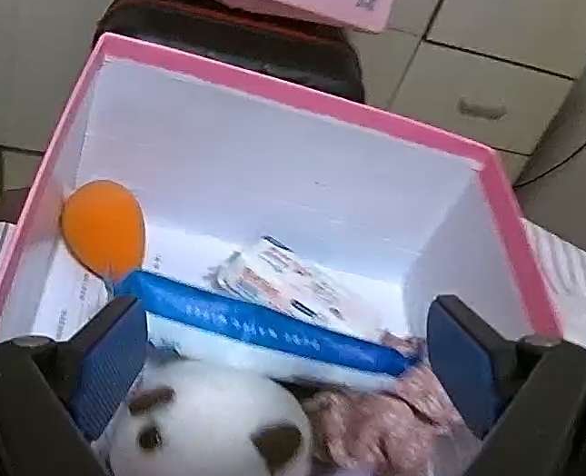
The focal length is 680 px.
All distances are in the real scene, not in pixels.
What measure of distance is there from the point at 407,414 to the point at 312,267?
0.107 m

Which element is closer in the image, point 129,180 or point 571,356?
point 571,356

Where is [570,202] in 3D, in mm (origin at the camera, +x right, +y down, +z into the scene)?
(521, -58, 1206)

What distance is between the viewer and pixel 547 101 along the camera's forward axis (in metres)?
1.216

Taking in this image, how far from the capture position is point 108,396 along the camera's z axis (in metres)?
0.120

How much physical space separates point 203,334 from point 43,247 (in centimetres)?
7.9

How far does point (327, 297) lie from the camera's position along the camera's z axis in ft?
1.111

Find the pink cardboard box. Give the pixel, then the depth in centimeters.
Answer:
(455, 141), 33.5 centimeters

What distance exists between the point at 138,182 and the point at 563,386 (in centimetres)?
29.0

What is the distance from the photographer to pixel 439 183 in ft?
1.151

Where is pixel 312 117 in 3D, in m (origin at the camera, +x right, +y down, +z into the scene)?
(0.009, -0.058, 0.324)

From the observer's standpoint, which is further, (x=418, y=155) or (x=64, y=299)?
(x=418, y=155)

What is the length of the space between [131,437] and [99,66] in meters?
0.169

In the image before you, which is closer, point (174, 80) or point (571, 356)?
point (571, 356)

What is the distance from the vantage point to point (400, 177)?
34.9 centimetres

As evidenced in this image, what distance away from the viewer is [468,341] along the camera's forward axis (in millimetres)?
120

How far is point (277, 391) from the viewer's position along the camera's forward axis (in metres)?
0.240

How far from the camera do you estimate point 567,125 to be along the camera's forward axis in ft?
4.077
